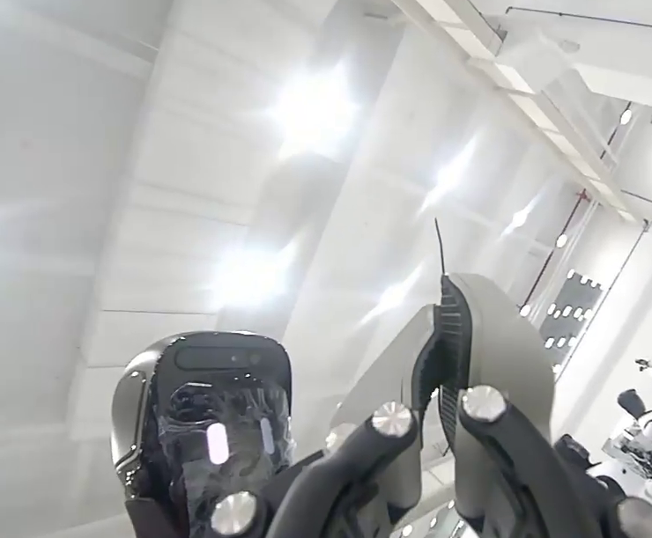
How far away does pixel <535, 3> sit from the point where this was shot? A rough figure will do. Around 369cm
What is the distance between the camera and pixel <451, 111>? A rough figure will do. Around 395cm
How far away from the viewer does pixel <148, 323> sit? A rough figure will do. Around 327cm
